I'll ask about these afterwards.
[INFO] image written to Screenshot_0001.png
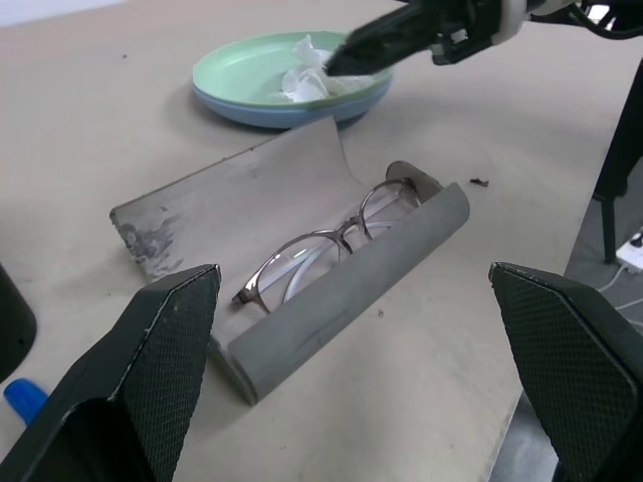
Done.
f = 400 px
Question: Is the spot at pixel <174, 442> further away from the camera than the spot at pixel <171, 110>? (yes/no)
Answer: no

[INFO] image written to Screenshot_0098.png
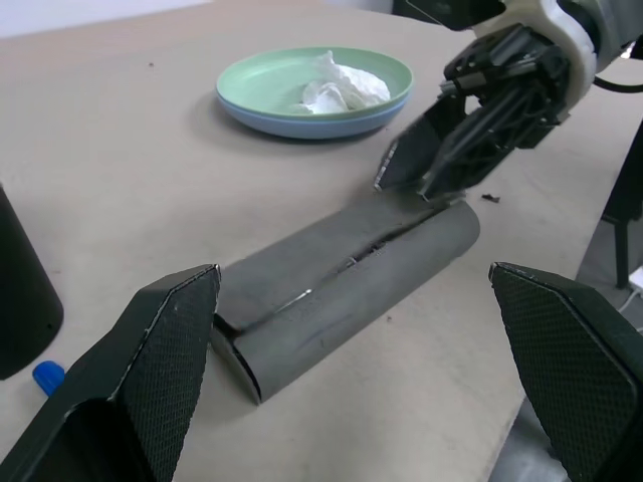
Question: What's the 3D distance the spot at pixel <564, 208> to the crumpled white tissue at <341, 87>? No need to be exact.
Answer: 19 cm

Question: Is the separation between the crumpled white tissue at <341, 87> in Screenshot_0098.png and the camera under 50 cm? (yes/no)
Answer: yes

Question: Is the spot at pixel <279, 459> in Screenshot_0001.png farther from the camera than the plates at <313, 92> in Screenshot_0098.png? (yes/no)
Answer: no

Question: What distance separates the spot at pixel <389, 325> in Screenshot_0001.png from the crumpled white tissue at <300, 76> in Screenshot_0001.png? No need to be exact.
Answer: 22 cm

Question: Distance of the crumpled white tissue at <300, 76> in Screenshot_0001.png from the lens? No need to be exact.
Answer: 31 cm

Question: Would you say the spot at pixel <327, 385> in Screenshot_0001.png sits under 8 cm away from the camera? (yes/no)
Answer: no

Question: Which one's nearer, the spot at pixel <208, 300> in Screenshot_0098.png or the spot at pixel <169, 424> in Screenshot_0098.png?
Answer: the spot at pixel <169, 424> in Screenshot_0098.png

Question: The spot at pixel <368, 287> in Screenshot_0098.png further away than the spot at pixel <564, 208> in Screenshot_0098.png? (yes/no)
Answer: no

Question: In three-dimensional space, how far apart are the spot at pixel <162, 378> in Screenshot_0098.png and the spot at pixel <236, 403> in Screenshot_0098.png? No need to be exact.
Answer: 10 cm

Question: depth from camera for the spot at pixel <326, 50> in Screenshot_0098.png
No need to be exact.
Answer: 41 cm

